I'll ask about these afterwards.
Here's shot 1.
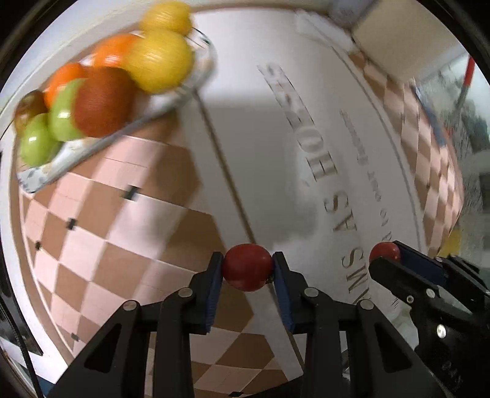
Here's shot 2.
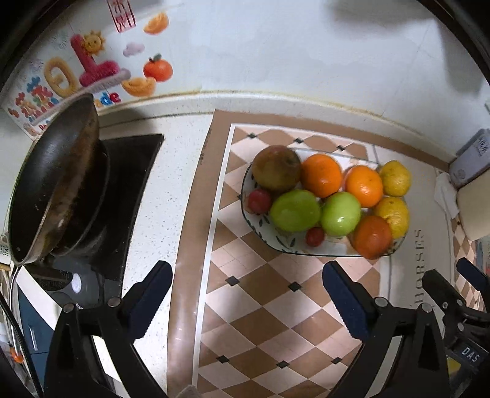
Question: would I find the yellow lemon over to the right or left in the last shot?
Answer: right

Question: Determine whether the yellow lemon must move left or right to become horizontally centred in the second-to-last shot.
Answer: right

